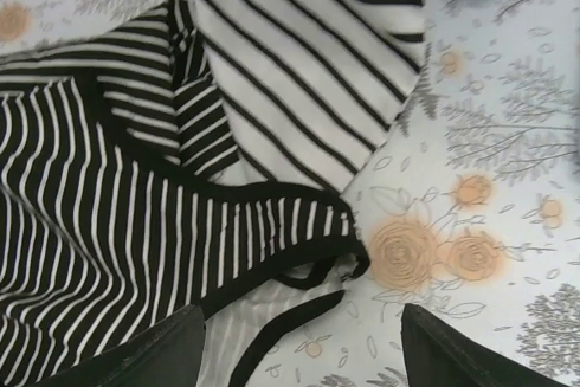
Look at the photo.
Fingertips to the black-and-white striped garment at <70, 237>: how far?
=> 18.3 cm.
